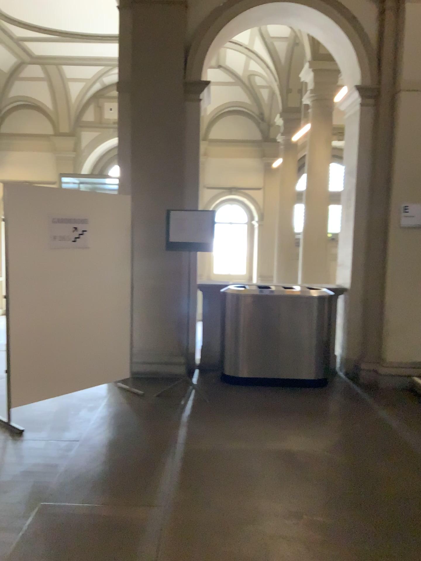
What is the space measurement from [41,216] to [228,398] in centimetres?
236

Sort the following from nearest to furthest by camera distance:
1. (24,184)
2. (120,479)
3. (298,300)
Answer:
1. (120,479)
2. (24,184)
3. (298,300)

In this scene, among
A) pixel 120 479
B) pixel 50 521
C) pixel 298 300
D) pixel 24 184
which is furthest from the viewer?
pixel 298 300

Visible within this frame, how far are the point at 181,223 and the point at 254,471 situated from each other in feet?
7.75

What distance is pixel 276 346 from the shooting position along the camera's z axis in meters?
4.90

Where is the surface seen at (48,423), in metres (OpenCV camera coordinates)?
(-1.32, 1.17, 3.80)

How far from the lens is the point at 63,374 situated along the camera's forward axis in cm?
414

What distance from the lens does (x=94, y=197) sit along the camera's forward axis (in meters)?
4.26

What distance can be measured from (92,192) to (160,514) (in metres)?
2.78

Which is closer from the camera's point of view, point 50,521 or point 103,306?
point 50,521

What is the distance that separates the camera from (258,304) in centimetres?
486

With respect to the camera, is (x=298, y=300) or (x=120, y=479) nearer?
(x=120, y=479)

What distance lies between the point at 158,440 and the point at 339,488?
1.36 m

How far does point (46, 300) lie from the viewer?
3.94 meters

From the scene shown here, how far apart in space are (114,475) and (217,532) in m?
0.86

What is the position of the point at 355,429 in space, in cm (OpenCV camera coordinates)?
(118, 124, 384)

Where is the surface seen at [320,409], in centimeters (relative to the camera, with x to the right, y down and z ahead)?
(99, 119, 426)

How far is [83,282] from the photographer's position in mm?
4211

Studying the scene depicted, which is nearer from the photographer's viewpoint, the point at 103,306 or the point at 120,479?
the point at 120,479

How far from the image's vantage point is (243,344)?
487 centimetres

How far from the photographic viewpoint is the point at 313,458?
130 inches

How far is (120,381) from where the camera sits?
4.73 m

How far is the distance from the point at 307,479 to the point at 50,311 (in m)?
2.43
